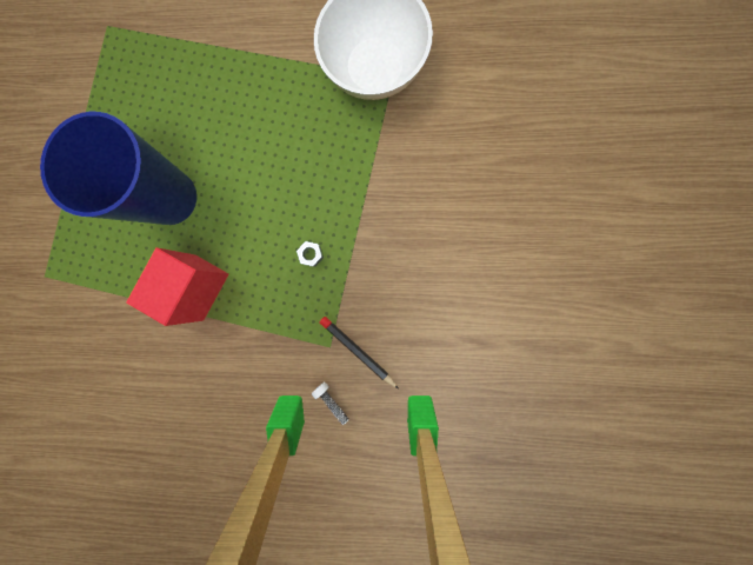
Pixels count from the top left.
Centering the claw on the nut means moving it 2.2 inches left and 0.9 inches up.
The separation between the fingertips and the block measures 7.5 inches.
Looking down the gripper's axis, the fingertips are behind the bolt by 4.7 inches.
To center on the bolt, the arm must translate left.
